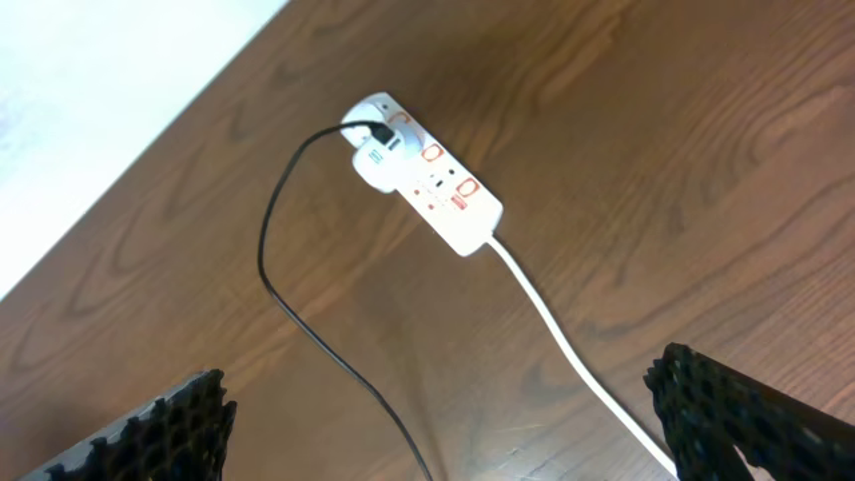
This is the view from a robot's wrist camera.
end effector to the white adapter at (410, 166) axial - 0.362 metres
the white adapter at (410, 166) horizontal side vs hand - left
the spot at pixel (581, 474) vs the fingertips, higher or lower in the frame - lower
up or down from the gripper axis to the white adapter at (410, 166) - down
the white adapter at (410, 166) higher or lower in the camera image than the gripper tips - higher
